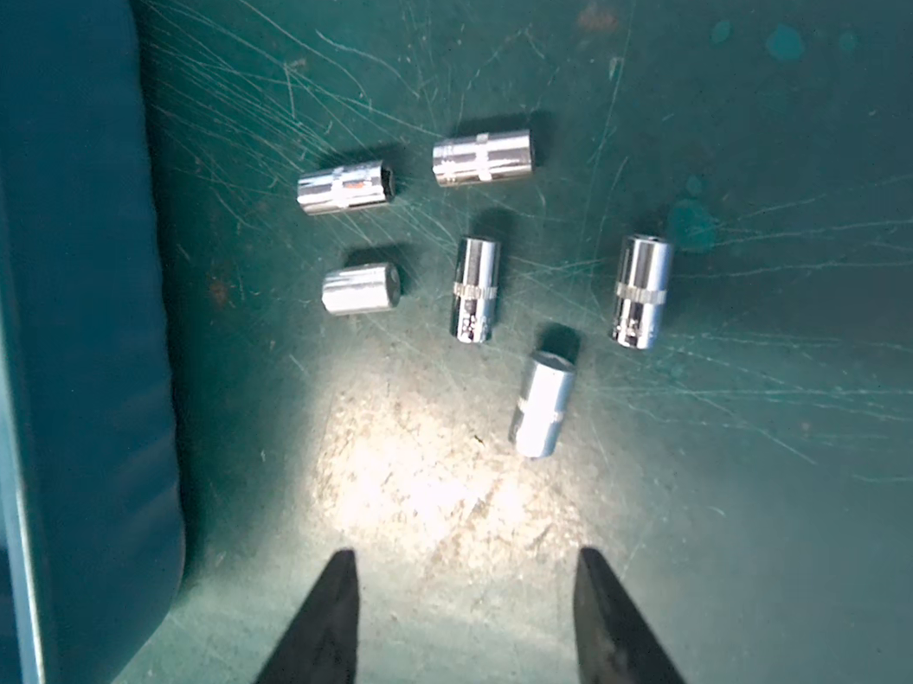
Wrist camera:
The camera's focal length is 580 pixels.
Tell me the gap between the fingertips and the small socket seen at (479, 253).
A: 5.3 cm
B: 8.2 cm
B: 8.2 cm
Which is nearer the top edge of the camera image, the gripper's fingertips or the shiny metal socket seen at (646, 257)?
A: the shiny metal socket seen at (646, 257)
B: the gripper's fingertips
A: the shiny metal socket seen at (646, 257)
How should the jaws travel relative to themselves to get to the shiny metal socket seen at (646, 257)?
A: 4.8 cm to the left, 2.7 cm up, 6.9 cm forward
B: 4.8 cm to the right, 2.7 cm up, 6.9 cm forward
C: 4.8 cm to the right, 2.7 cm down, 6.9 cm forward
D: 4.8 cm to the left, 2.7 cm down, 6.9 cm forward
B: 4.8 cm to the right, 2.7 cm up, 6.9 cm forward
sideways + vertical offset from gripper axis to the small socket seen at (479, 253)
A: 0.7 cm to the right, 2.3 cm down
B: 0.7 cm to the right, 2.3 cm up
B: 0.7 cm to the right, 2.3 cm up
